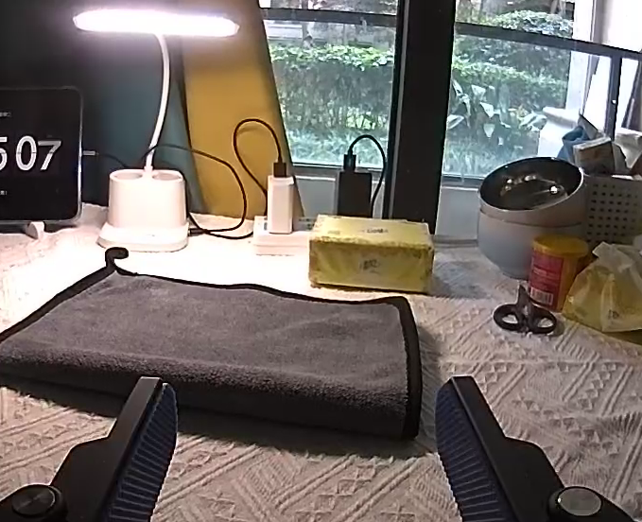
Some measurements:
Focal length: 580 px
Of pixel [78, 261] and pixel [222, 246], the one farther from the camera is pixel [222, 246].
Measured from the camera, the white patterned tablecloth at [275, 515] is 27.6 centimetres away.
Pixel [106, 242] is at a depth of 63.5 centimetres.
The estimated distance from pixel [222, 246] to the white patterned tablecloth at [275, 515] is 43.4 centimetres.
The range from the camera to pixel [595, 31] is 242.3 centimetres.
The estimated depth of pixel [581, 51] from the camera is 226.2 centimetres.
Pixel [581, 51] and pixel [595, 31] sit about 29.8 centimetres from each other.
